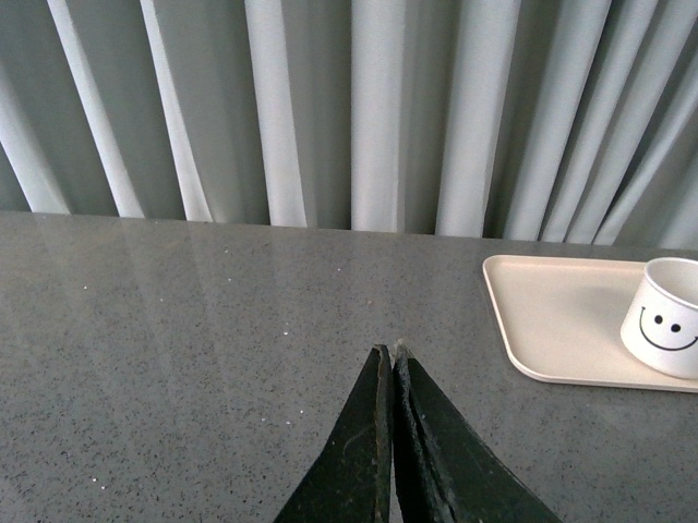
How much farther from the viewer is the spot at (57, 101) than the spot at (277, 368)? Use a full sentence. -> From the viewpoint, the spot at (57, 101) is farther than the spot at (277, 368) by approximately 8.4 in.
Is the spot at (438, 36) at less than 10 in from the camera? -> No
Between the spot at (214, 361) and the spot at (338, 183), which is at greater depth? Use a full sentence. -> Of the spot at (214, 361) and the spot at (338, 183), the one with the larger depth is the spot at (338, 183).
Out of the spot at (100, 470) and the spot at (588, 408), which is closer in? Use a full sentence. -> Of the spot at (588, 408) and the spot at (100, 470), the one nearer the lens is the spot at (100, 470).
